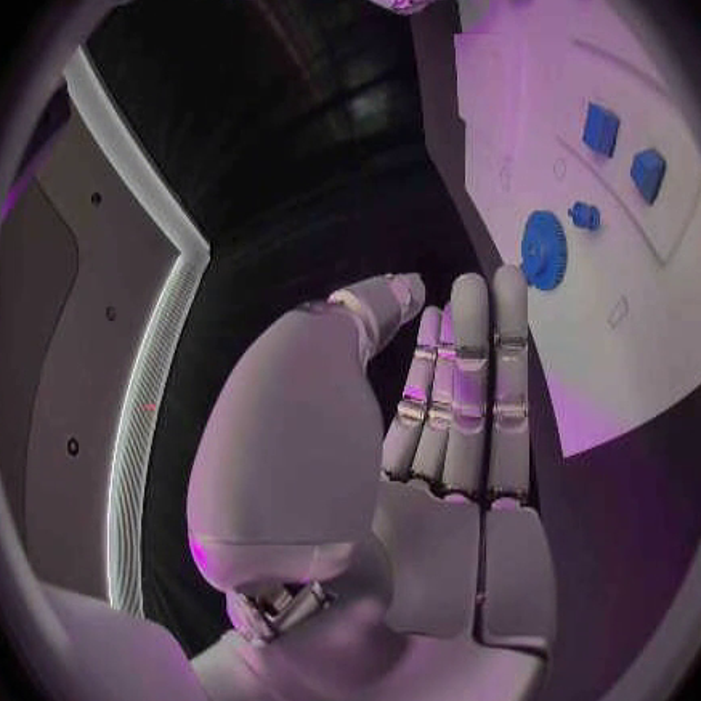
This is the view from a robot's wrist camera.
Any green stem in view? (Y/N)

N.

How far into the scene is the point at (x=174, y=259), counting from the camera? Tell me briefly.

About 125.7 centimetres from the camera.

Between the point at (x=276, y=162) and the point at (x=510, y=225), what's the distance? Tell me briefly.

138.7 centimetres

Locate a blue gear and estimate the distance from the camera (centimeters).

(x=541, y=249), 13.5 centimetres

